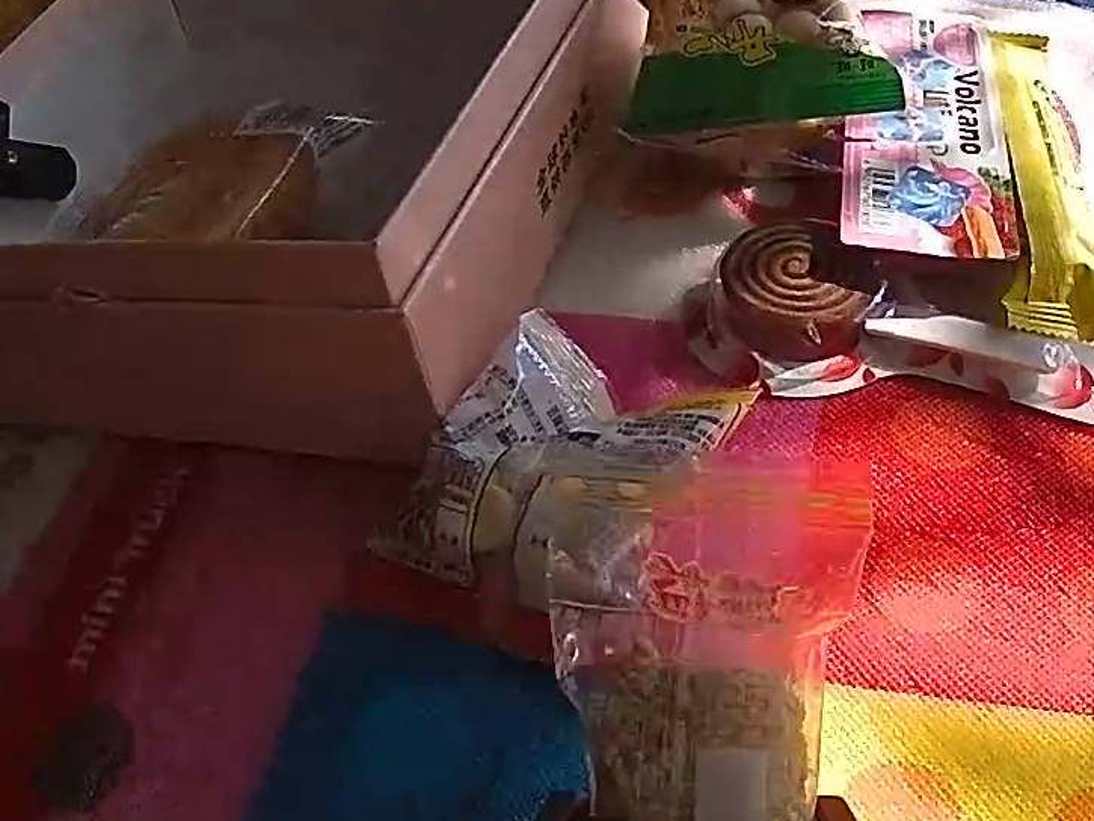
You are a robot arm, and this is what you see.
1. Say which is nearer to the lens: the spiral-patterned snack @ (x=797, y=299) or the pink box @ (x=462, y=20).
the spiral-patterned snack
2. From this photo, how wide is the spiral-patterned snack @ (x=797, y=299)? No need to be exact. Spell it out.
four centimetres
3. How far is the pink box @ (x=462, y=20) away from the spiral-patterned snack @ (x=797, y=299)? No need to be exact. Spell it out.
nineteen centimetres
